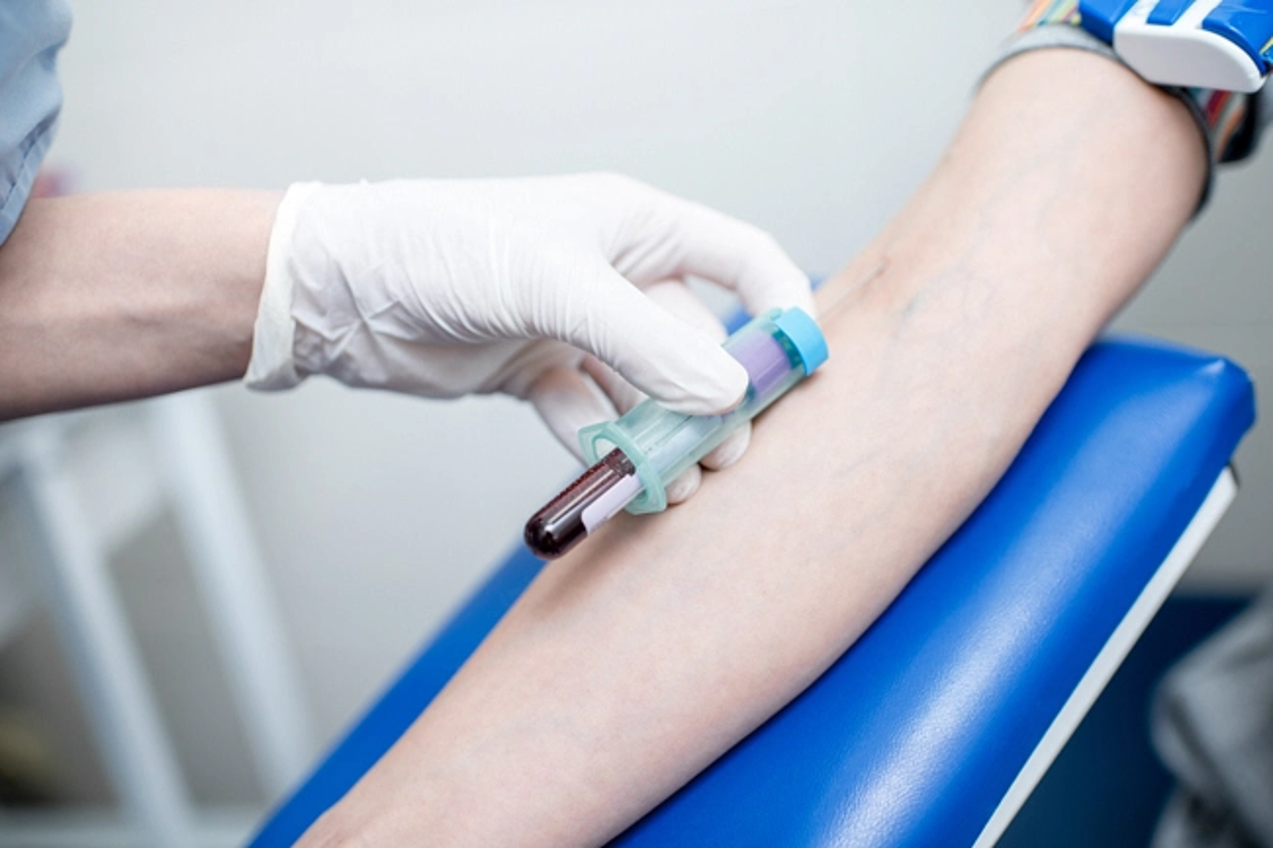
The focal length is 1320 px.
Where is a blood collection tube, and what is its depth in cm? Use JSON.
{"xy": [674, 437], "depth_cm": 33.9}
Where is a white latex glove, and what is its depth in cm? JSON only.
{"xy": [516, 296], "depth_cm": 36.3}
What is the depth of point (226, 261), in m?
0.381
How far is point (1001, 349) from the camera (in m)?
0.353
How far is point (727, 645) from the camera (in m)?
0.333
